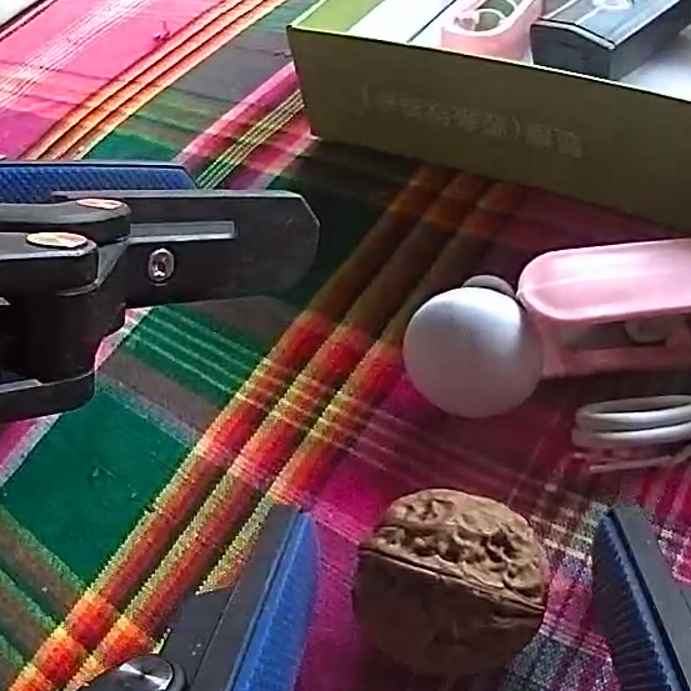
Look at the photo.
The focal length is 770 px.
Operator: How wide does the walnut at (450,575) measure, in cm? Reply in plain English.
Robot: Measured across, the walnut at (450,575) comes to 2.8cm.
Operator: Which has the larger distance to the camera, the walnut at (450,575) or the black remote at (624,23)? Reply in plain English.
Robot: Comparing the walnut at (450,575) with the black remote at (624,23), the object at greater depth is the black remote.
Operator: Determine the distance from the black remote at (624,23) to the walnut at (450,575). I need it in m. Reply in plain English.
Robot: The distance from the black remote at (624,23) to the walnut at (450,575) is 0.162m.
